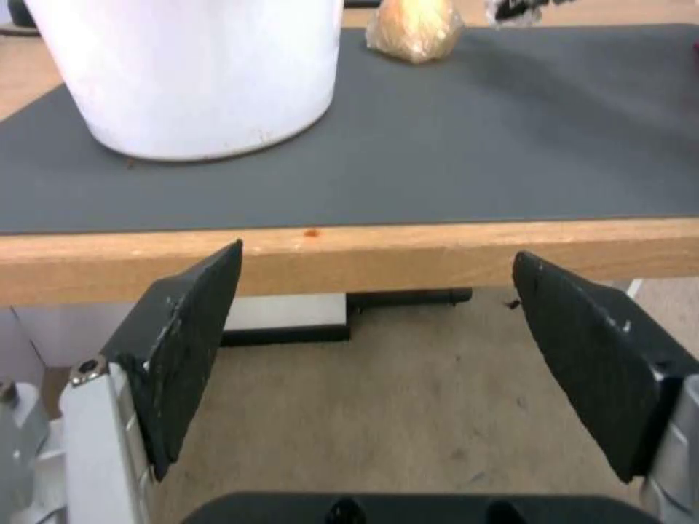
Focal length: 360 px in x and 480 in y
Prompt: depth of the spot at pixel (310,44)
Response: 21.9 cm

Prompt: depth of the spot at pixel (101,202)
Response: 19.4 cm

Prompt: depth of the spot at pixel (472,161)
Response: 22.5 cm

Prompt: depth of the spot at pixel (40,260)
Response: 17.0 cm

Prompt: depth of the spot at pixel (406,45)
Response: 35.5 cm

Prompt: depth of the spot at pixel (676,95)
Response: 30.2 cm

